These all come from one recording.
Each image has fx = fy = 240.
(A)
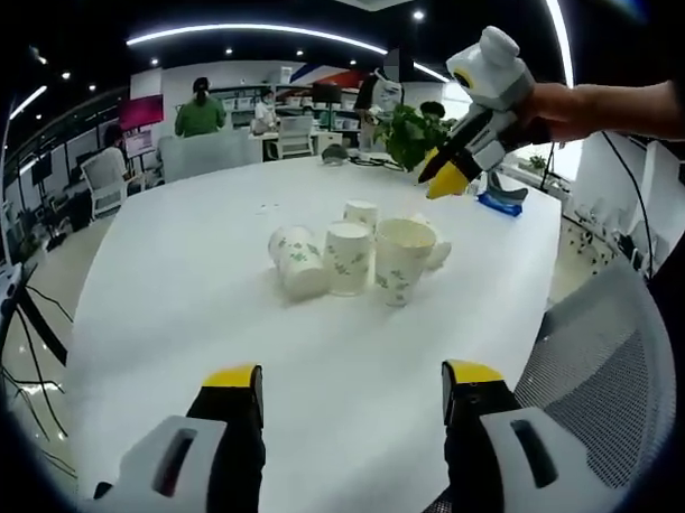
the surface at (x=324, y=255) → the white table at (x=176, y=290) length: 23.8cm
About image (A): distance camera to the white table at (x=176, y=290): 29.6cm
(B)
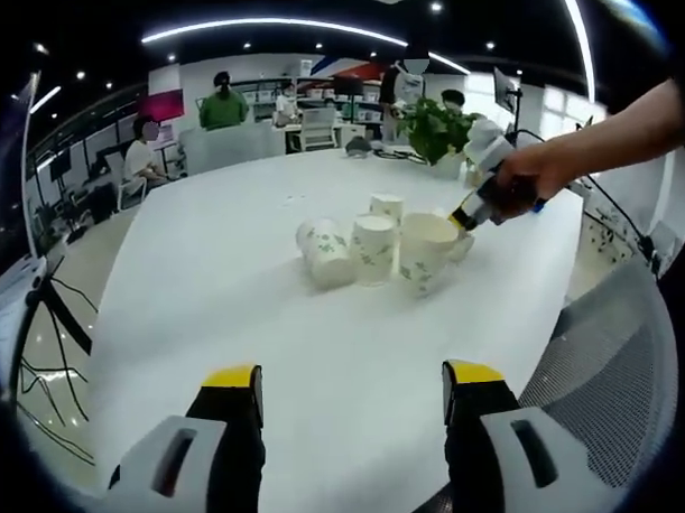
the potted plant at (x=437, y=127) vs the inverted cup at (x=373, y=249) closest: the inverted cup
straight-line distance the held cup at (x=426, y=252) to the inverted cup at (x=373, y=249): 7.0cm
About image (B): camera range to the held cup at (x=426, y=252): 26.3cm
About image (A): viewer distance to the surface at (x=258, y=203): 59.1cm
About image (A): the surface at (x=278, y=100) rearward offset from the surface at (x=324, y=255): 390.2cm
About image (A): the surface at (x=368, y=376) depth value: 21.7cm
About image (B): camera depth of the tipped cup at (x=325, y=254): 30.3cm
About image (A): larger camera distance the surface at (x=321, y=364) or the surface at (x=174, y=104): the surface at (x=174, y=104)
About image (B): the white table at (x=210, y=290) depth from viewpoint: 31.5cm
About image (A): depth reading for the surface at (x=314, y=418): 17.6cm
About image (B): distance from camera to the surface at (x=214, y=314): 28.0cm
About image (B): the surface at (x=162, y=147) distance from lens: 186.8cm
